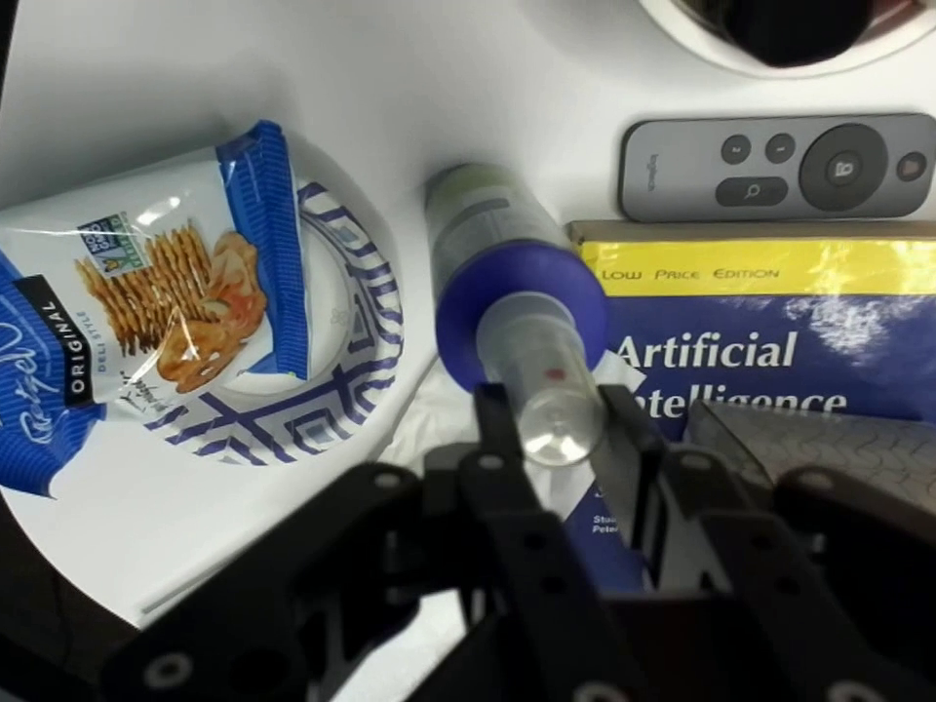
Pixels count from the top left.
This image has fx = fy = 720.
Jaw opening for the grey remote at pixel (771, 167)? ~44 mm
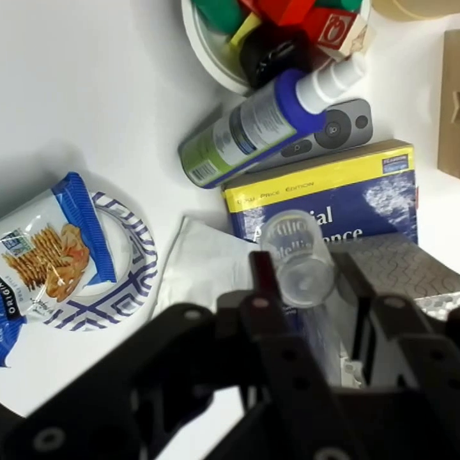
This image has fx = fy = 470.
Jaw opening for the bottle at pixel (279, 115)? ~44 mm
